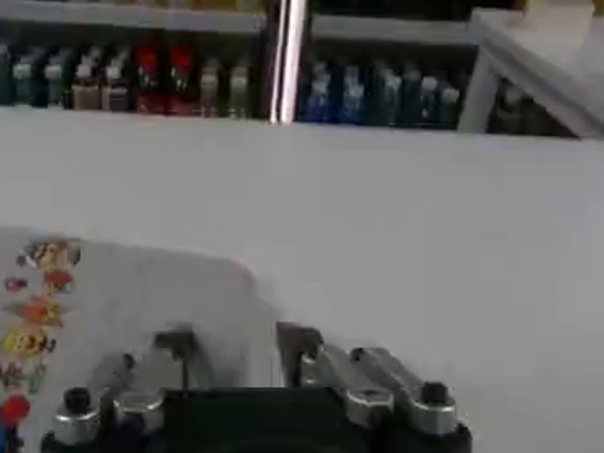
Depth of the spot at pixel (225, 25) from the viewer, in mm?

~1141 millimetres

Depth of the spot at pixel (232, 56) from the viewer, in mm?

~1351 millimetres

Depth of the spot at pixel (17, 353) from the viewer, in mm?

~231 millimetres

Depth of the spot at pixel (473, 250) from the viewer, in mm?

~361 millimetres

